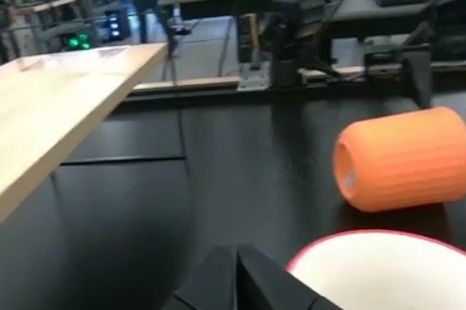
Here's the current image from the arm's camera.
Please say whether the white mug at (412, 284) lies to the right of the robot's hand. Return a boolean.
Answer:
true
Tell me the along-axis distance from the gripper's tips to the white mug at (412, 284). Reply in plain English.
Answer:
Looking down the gripper's axis, the fingertips are behind the white mug at (412, 284) by 4.0 centimetres.
